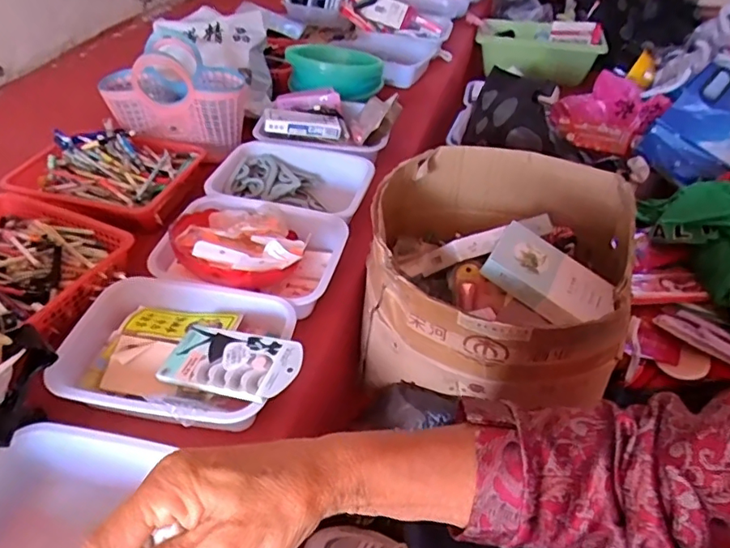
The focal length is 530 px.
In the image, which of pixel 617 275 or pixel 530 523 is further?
pixel 617 275

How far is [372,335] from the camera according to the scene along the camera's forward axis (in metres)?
0.832

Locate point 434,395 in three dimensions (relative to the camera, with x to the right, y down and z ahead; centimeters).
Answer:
(10.4, 18.1, 79.1)

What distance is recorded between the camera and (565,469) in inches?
11.61

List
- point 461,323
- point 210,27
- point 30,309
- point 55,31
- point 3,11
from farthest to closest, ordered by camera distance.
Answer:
point 55,31 → point 3,11 → point 210,27 → point 30,309 → point 461,323

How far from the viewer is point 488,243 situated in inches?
32.95

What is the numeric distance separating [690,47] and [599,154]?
2.538ft

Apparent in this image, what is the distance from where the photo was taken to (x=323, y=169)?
1092 millimetres

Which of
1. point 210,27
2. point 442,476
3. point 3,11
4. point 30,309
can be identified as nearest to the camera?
point 442,476

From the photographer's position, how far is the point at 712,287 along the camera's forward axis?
944mm

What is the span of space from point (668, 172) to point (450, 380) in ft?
2.967

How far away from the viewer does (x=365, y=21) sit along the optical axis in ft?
5.475

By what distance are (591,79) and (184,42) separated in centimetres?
160.6

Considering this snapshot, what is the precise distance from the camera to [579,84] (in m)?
2.136

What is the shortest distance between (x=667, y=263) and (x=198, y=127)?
978mm

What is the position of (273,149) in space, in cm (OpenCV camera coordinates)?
(-19.1, -25.9, 110.1)

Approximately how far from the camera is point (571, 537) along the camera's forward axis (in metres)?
0.303

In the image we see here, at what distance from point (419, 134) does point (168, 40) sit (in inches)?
27.27

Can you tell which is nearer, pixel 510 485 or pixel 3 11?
pixel 510 485

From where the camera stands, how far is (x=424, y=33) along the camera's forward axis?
1.646 m

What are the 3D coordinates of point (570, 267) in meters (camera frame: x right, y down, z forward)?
(0.308, -0.010, 0.792)

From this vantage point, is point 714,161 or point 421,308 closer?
point 421,308

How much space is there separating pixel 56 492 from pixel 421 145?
1179 mm
